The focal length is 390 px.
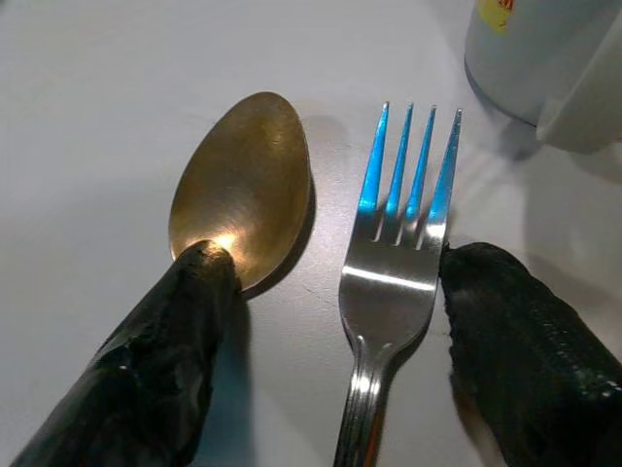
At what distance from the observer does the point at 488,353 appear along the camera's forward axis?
0.243ft

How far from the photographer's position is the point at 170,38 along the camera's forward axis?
0.515 feet

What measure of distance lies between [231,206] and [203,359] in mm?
46

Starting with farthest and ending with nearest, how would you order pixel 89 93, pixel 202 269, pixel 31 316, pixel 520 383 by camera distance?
pixel 89 93, pixel 31 316, pixel 202 269, pixel 520 383

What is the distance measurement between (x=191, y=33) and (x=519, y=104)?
0.123m

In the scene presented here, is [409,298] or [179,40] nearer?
[409,298]

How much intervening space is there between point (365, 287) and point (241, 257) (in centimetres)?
3.4

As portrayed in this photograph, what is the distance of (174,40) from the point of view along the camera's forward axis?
15.6 cm

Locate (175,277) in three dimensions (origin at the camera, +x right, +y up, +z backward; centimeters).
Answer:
(-2.7, -1.0, -8.0)

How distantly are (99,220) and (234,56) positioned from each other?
0.252 ft

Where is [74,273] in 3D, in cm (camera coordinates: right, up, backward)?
(-6.7, -1.3, -11.4)

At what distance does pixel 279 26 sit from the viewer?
0.152 m

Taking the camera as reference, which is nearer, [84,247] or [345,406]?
[345,406]

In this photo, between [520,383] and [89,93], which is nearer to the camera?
[520,383]

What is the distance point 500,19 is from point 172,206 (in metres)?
0.102

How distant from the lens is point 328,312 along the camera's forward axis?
103 mm

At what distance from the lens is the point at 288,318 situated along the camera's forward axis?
0.104 meters

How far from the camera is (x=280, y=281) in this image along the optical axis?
0.356 feet

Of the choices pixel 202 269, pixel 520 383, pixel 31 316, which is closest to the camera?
pixel 520 383

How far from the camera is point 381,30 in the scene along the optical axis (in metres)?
0.145

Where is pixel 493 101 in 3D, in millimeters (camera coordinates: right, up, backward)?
(59, 41, -124)

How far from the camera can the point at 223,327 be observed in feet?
0.285
